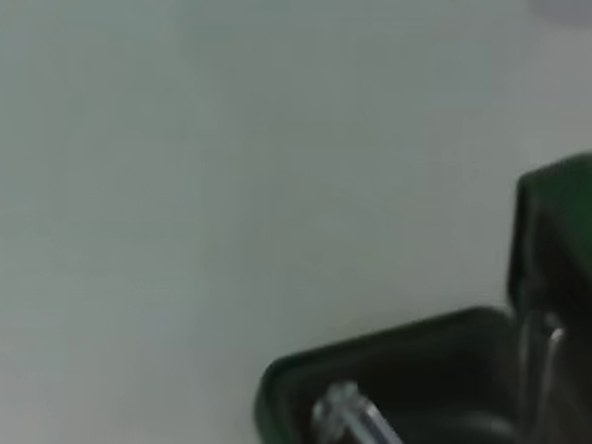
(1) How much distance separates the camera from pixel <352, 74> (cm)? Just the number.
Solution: 33.9
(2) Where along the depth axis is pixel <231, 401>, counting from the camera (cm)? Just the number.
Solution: 27.8
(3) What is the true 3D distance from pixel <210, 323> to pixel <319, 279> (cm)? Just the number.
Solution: 2.9
